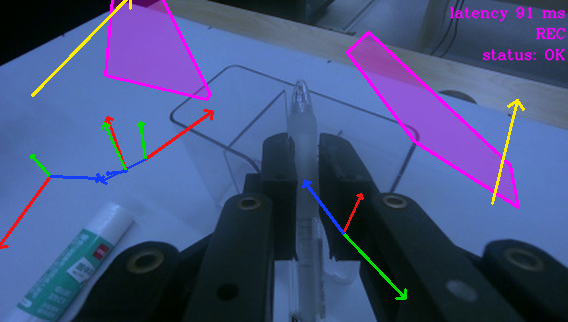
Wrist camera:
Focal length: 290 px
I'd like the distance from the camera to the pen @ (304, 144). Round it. Approximately 0.10 metres.
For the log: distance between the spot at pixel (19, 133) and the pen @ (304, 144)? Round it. Approximately 0.37 metres.
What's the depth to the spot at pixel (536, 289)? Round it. Approximately 0.05 metres.
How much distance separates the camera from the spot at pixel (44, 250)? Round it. Approximately 0.23 metres.
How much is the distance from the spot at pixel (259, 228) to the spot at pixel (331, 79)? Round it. Approximately 0.31 metres.
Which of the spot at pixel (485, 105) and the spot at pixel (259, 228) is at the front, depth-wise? The spot at pixel (259, 228).
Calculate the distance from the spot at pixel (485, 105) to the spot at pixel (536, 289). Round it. Approximately 0.35 metres.
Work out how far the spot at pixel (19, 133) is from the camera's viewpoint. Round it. Approximately 0.32 metres.
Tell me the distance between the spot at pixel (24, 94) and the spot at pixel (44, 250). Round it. Approximately 0.24 metres.
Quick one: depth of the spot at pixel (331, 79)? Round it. Approximately 0.35 metres.
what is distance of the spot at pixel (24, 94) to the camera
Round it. Approximately 0.36 metres.
